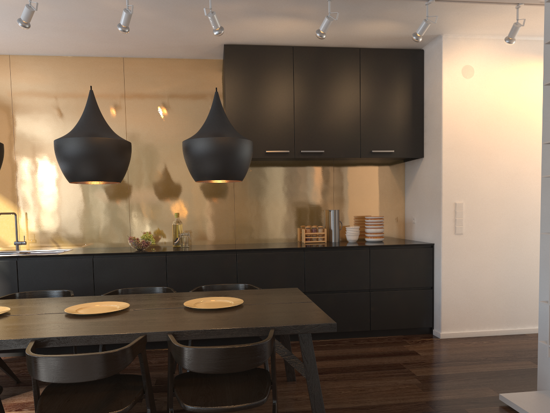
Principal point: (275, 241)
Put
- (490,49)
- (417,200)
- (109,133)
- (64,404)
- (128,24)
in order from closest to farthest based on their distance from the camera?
1. (64,404)
2. (109,133)
3. (128,24)
4. (490,49)
5. (417,200)

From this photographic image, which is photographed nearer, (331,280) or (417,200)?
(331,280)

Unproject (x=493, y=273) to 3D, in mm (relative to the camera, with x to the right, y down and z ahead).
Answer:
(2078, 296, 4509)

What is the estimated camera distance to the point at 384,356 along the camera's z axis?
3.96m

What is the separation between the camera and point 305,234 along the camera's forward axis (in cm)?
511

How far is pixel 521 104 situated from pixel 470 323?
2109 mm

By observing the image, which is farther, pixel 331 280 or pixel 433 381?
pixel 331 280

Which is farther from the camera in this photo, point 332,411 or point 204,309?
point 332,411

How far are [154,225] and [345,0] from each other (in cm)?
275

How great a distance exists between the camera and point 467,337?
177 inches

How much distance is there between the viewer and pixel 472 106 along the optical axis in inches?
172

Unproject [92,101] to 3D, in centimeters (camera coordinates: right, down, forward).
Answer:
(-102, -78, 265)

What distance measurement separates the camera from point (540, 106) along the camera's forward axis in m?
4.46

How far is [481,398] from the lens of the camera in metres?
3.06

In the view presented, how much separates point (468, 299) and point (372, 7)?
2.71 meters

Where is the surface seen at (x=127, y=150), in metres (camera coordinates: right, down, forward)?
(-0.82, -0.51, 2.65)

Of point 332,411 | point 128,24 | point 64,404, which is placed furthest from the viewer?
point 128,24

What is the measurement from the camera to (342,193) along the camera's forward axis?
514 cm

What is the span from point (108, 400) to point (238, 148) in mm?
1433

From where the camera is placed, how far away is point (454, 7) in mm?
3716

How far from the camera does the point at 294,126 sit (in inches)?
179

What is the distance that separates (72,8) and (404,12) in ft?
8.44

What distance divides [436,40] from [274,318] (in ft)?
10.9
